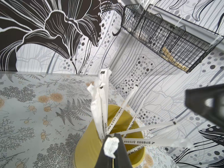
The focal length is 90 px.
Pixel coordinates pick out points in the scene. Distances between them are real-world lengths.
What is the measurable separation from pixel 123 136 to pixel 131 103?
40.7 centimetres

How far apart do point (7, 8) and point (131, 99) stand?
611 millimetres

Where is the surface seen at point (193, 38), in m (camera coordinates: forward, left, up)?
(0.394, -0.338, 0.176)

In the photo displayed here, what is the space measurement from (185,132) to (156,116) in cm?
13.2

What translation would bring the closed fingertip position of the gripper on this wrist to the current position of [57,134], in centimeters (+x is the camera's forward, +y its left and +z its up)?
(16.4, 15.0, -8.0)

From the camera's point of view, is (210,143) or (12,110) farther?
(210,143)

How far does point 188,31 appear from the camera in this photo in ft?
1.322

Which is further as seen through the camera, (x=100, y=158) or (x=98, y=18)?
(x=98, y=18)

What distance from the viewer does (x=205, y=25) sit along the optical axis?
39.2 cm

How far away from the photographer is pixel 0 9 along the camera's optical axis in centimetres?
24.7

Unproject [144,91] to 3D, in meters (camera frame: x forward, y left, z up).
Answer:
(0.559, -0.194, -0.041)

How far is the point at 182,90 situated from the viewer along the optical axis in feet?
1.476

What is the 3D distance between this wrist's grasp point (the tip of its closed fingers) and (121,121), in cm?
15.5

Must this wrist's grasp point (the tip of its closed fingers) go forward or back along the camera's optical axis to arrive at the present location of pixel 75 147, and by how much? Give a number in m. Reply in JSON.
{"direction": "forward", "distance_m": 0.164}

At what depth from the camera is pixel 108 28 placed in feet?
1.581

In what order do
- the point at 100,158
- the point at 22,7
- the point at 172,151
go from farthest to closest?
the point at 172,151 → the point at 22,7 → the point at 100,158

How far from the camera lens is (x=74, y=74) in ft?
1.655

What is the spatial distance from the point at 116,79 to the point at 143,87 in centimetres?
19.7

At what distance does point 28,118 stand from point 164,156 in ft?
1.741

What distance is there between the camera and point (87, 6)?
36.3 centimetres

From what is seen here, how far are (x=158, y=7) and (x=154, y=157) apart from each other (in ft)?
2.185

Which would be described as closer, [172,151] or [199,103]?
[199,103]

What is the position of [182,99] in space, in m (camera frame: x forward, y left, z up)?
(0.452, -0.334, -0.068)

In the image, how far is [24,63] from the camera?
0.352 meters

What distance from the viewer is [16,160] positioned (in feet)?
0.622

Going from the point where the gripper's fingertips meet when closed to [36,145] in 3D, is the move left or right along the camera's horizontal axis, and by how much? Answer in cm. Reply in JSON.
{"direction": "left", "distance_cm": 17.7}

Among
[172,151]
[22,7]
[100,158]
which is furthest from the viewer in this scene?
[172,151]
